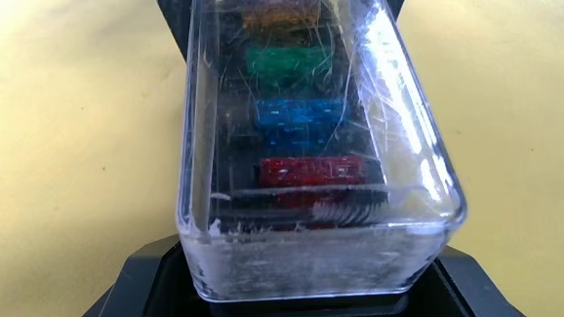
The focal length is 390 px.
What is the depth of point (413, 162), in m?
0.064
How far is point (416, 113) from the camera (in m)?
0.069
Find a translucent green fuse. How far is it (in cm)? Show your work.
Pixel: (282, 68)
Edge pixels: (247, 68), (330, 66)
Size in pixels = √((330 - 247)² + (68 - 66)²) = 83 px
True size ≈ 1.7 cm
Distance from the camera = focal length · true size / size in pixels = 390 · 1.7 / 83 = 8.0 cm
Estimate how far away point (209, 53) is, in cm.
8.0
